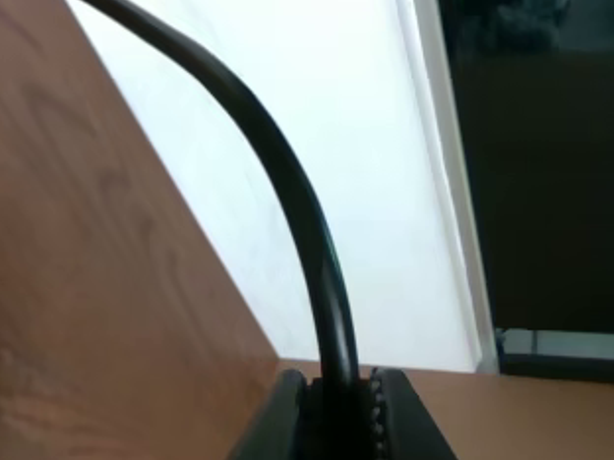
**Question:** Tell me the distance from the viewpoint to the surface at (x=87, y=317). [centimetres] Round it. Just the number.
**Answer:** 73

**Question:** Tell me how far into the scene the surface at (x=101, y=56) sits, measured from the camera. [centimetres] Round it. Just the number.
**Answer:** 72

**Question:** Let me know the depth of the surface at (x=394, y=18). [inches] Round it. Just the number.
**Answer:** 23

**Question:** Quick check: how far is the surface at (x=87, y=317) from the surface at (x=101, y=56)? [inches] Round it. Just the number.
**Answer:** 12

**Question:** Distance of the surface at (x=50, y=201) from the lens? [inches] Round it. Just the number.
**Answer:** 26

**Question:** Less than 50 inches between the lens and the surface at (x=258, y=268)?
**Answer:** yes

